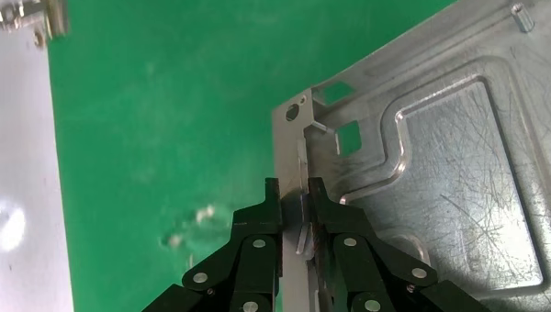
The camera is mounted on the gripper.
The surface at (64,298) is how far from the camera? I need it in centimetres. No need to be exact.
39 centimetres.

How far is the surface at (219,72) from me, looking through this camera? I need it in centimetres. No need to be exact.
26 centimetres.

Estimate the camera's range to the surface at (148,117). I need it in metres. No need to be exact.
0.27 metres.

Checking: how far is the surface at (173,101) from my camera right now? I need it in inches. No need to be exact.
10 inches.

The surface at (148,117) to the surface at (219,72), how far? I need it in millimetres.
57 millimetres.

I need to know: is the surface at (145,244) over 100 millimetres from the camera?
Yes.

